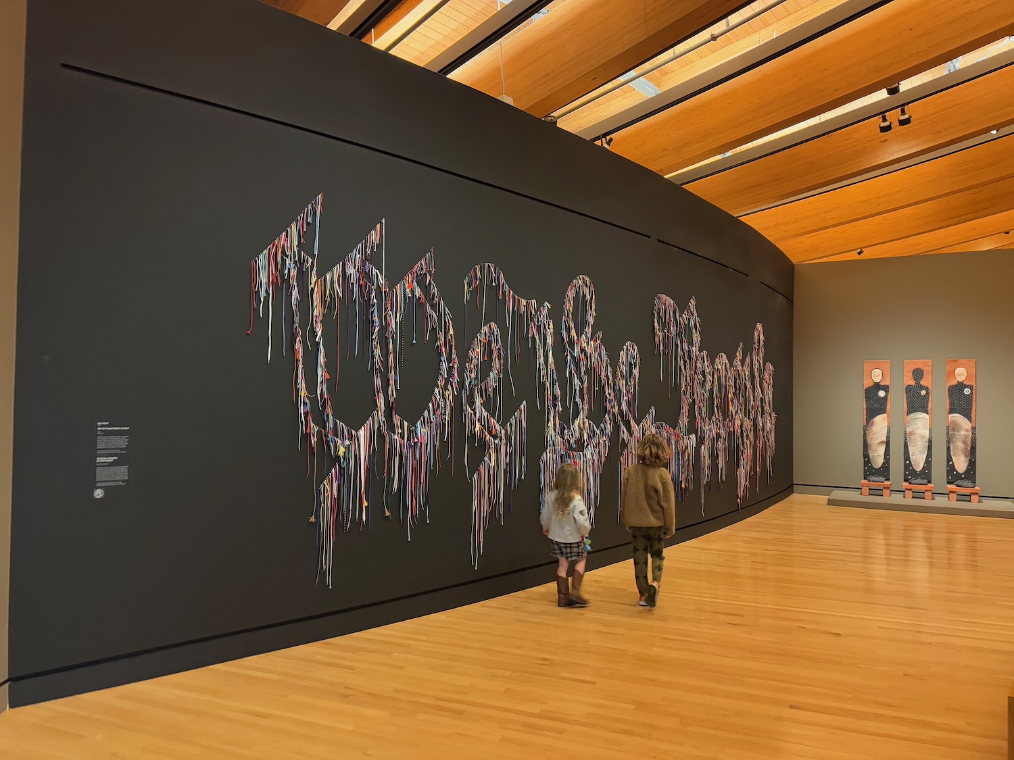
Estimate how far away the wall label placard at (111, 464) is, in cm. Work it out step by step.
Opposite edges: (105, 421), (103, 497)
Real size ≈ 35.3 cm
Size in the image = √((105 - 103)² + (497 - 421)²) = 76 px
Focal length ≈ 740 px
Distance = focal length × real size / size in the image = 740 × 35.3 / 76 = 343.7 cm
